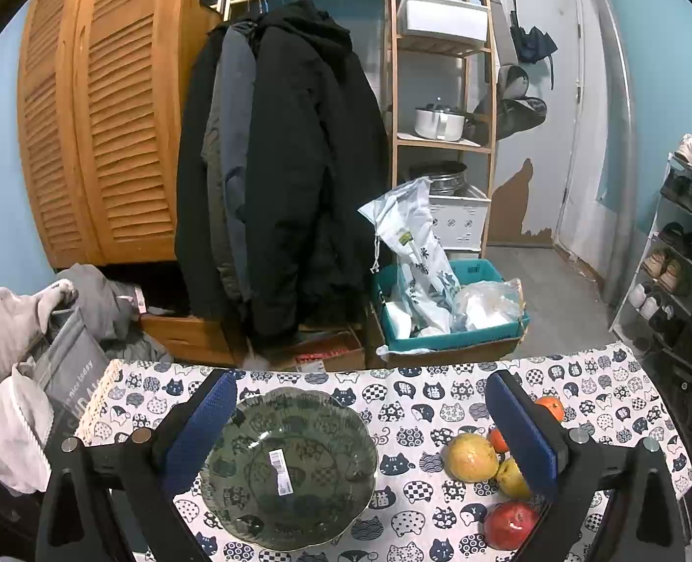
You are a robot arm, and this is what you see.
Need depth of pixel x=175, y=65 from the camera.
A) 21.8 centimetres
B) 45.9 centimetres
B
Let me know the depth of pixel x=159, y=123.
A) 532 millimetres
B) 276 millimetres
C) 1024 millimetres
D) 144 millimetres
A
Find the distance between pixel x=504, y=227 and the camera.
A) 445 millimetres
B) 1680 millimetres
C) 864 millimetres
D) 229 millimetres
B
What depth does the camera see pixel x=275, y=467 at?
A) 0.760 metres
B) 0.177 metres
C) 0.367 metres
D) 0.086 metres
C
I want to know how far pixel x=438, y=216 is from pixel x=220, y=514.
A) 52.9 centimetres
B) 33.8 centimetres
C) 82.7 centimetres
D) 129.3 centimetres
C
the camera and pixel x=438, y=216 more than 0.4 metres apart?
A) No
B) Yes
B
